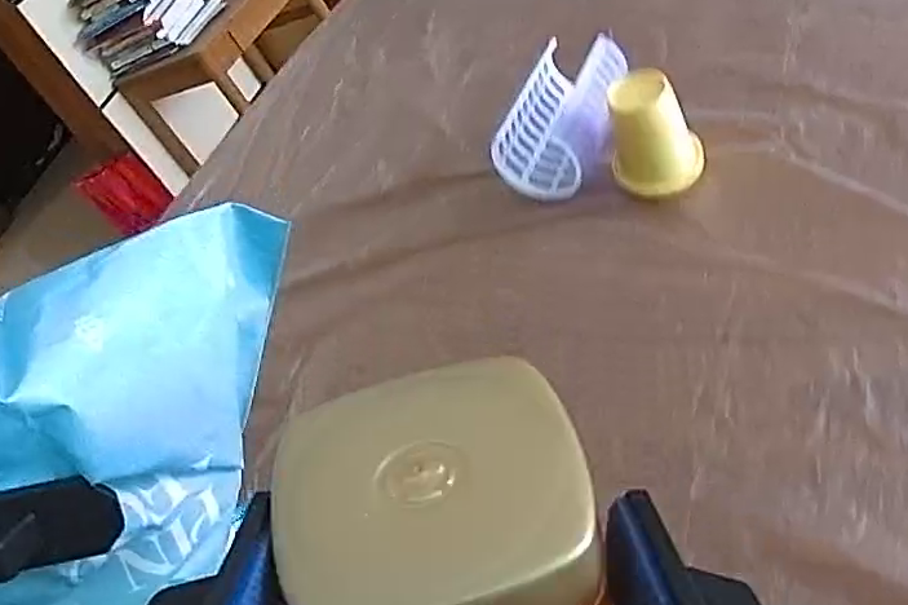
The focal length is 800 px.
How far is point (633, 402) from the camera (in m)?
0.248
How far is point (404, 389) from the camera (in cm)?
12.1
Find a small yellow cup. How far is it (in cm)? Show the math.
Position in the image: (661, 158)
Edges: (618, 81), (675, 194)
Apparent size = sqrt((675 - 618)^2 + (194 - 81)^2) = 127 px
Real size: about 4.8 cm
Distance from the camera = focal length * real size / apparent size = 800 * 4.8 / 127 = 30.2 cm
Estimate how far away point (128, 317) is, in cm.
15.3
